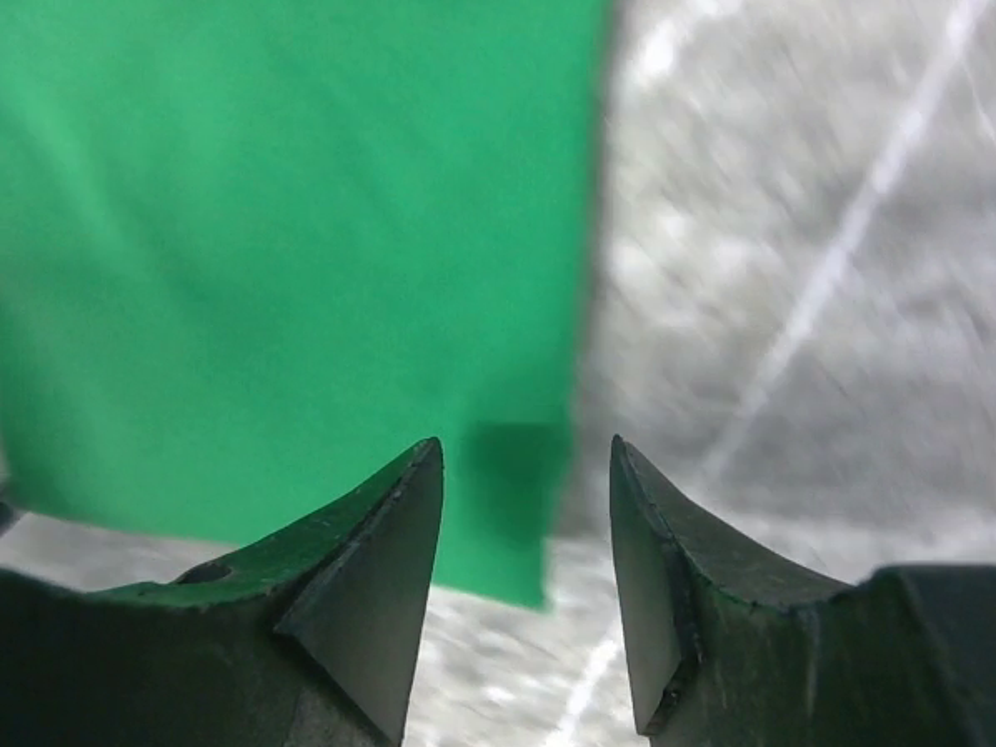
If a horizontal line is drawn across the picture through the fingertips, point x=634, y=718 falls below it.
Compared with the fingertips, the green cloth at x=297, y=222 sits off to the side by 0.062 m to the left.
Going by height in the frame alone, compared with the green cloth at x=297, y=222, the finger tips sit lower.
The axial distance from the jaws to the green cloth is 0.061 m.
